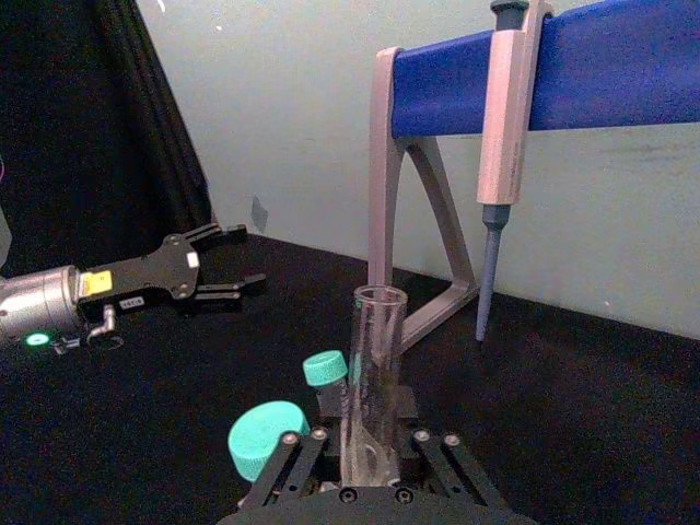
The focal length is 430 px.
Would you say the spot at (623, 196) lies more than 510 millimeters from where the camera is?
No
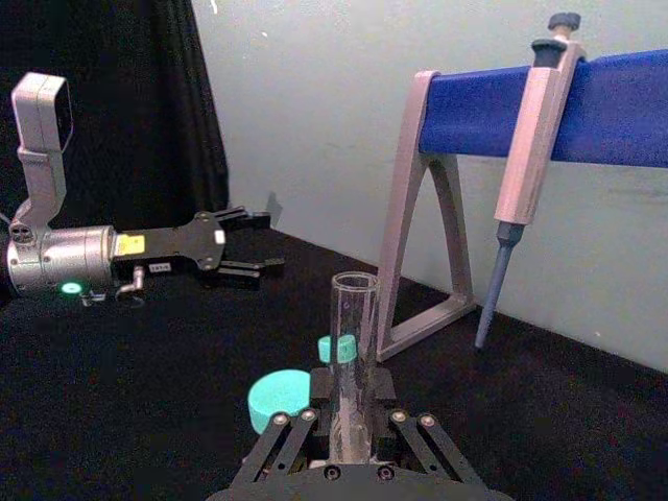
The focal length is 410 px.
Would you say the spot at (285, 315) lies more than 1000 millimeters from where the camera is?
No
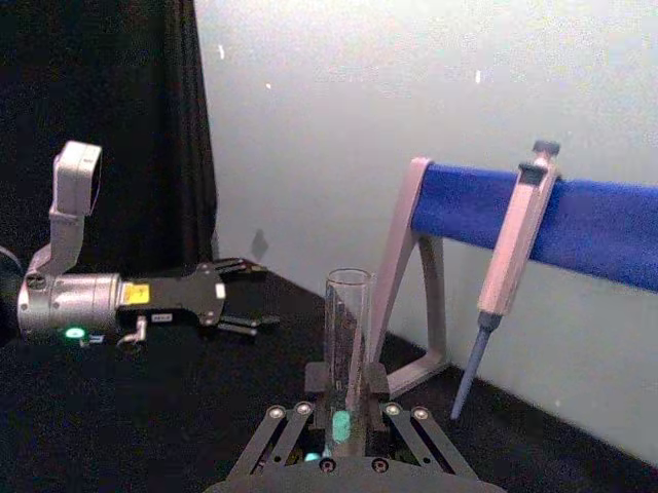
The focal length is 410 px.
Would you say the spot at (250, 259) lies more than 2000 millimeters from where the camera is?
No
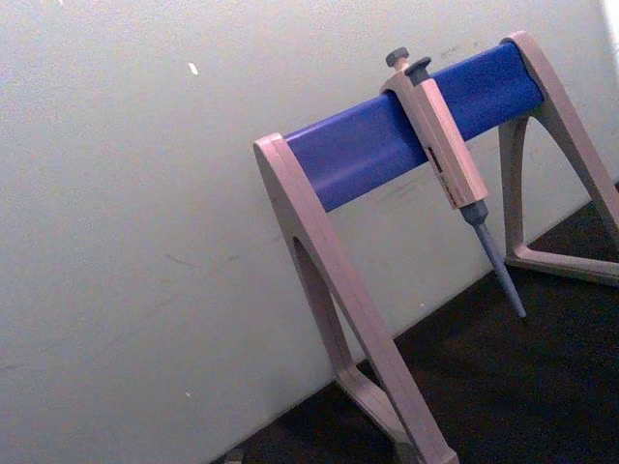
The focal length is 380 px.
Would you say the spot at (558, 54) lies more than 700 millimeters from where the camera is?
No
